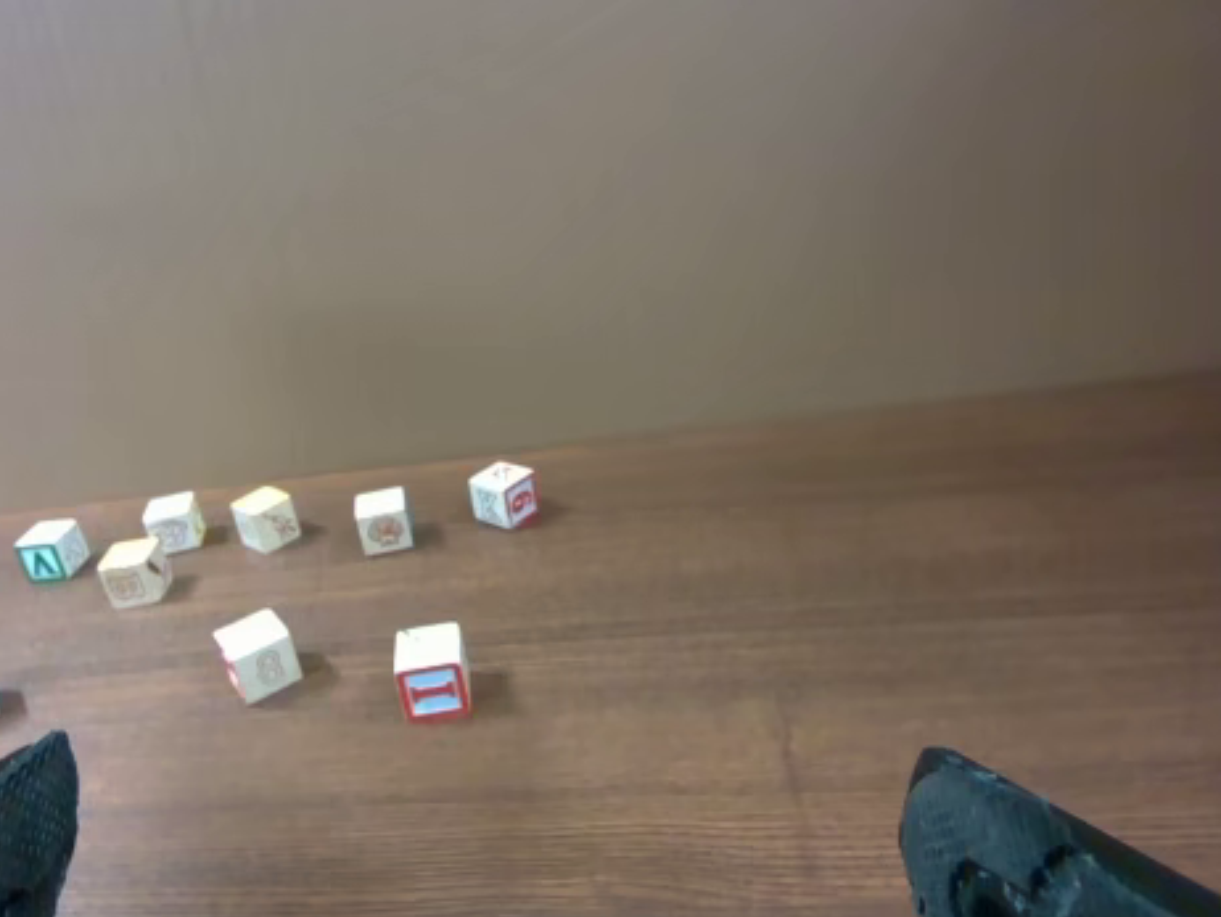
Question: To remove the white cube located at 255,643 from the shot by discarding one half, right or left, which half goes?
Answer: left

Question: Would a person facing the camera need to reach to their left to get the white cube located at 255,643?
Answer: no

